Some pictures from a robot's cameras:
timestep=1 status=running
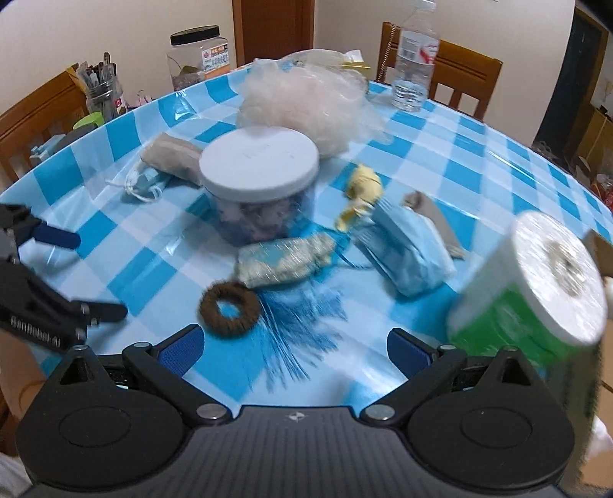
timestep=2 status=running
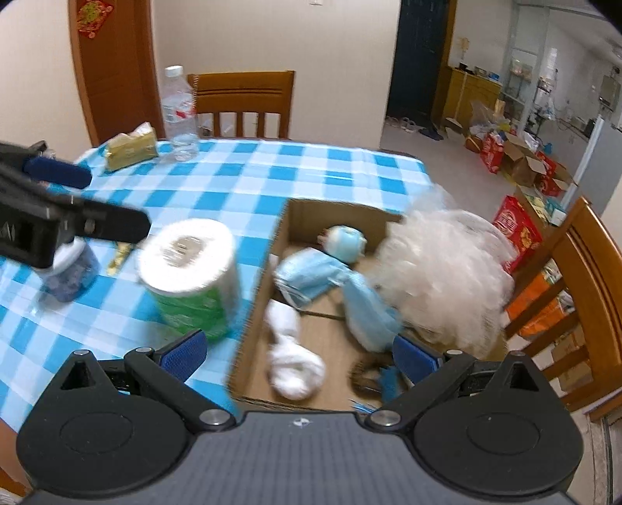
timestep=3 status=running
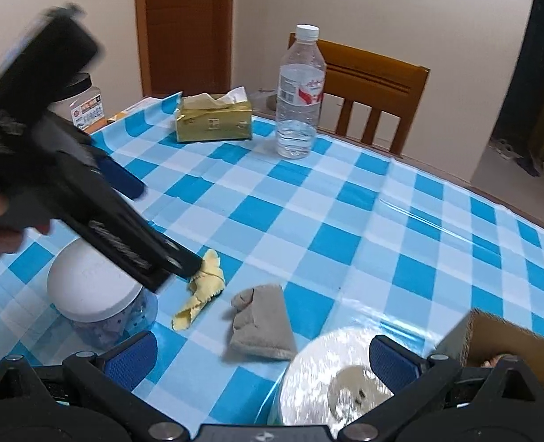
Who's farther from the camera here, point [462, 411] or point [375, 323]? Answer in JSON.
{"answer": "point [375, 323]"}

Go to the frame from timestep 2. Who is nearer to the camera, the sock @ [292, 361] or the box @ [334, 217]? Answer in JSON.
{"answer": "sock"}

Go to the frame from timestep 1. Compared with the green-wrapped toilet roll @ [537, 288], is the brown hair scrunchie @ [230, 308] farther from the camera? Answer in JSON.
{"answer": true}

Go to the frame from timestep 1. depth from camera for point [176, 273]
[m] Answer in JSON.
{"answer_m": 0.23}

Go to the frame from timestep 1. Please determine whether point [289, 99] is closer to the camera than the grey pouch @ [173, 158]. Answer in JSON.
{"answer": true}

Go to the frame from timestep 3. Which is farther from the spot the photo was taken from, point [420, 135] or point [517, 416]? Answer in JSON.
{"answer": "point [420, 135]"}

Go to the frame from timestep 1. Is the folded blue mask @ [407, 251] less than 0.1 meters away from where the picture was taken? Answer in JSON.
{"answer": false}

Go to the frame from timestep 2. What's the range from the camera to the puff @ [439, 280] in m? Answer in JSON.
{"answer_m": 0.20}

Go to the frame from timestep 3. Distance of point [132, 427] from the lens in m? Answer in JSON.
{"answer_m": 0.06}

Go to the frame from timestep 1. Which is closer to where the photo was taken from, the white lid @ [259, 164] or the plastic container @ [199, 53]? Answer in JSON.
{"answer": "white lid"}

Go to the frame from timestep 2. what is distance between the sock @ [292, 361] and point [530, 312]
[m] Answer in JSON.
{"answer_m": 0.59}

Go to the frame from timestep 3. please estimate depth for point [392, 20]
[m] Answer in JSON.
{"answer_m": 1.54}

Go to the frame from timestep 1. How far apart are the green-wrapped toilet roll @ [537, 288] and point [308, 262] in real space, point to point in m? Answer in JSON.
{"answer_m": 0.16}

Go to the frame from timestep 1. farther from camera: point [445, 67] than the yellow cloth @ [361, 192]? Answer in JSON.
{"answer": true}

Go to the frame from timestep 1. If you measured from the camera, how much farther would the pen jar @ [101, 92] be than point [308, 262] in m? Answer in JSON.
{"answer_m": 0.08}

